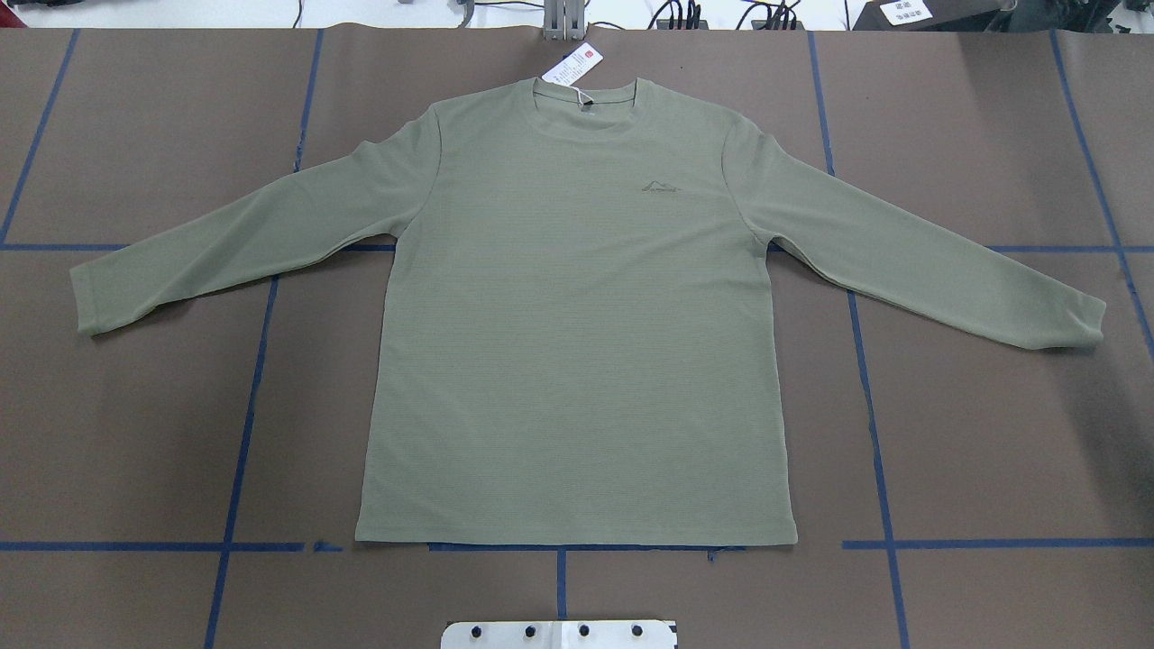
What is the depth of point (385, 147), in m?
0.947
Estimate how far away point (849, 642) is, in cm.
72.6
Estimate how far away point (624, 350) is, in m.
0.846
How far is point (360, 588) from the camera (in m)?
0.736
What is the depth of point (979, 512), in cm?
78.1
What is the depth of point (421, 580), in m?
0.740
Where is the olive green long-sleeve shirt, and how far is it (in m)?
(578, 338), 0.852 m
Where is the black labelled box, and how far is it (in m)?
(889, 15), 1.110 m
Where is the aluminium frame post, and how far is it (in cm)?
(563, 19), 98.7 cm
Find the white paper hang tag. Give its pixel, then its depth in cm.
(575, 64), 101.2 cm
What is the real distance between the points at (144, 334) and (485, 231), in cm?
47.6
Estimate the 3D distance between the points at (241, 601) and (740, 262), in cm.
76.0
